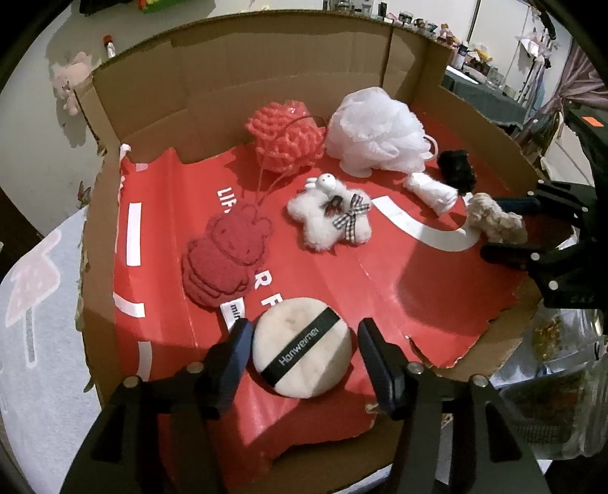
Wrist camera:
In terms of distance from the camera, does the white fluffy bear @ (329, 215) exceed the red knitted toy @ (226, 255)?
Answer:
Yes
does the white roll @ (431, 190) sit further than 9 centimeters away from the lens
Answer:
Yes
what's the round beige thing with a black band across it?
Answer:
a powder puff
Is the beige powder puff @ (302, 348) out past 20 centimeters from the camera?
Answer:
No
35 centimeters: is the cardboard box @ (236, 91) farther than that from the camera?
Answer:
No
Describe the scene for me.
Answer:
A cardboard box with a red lining sits open, holding several small soft items such as a round puff, a white mesh pouf and a little white plush. Black gripper jaws reach in from the bottom and the right, and the right-hand one is at a crumpled beige item. Behind the box there's a pale wall and a cluttered table.
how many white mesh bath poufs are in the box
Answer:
There is one white mesh bath pouf.
